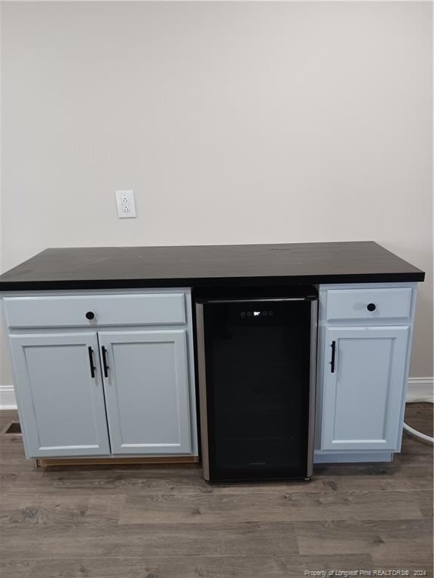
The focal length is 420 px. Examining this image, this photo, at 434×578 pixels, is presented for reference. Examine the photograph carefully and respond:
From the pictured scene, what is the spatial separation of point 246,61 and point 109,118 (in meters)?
0.70

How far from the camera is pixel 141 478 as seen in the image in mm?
1829

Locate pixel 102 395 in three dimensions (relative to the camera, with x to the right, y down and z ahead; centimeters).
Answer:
(-47, 44, 174)

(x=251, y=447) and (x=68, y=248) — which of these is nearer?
(x=251, y=447)

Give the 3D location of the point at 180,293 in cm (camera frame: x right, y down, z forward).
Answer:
(-14, 2, 161)

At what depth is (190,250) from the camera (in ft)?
6.78

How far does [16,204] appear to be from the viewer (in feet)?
6.92

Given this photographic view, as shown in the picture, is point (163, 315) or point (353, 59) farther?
point (353, 59)

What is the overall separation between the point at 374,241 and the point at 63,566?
1917mm

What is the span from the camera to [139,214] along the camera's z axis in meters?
2.12

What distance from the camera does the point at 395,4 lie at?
1.88m

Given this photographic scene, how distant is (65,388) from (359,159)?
5.59 feet

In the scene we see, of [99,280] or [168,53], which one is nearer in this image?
[99,280]

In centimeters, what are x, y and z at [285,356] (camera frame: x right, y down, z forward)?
(27, 26, 162)

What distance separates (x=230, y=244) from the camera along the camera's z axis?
7.08 feet

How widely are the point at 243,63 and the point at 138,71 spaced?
0.49m

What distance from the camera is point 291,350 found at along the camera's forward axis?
1616 millimetres

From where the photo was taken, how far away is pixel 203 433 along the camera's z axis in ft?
5.59

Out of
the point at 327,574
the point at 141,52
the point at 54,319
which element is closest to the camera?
the point at 327,574

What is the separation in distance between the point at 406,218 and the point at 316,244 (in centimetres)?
47

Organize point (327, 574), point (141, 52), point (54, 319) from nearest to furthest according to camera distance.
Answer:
point (327, 574)
point (54, 319)
point (141, 52)

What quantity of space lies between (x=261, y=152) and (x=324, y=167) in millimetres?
315

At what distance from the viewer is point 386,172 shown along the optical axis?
6.75ft
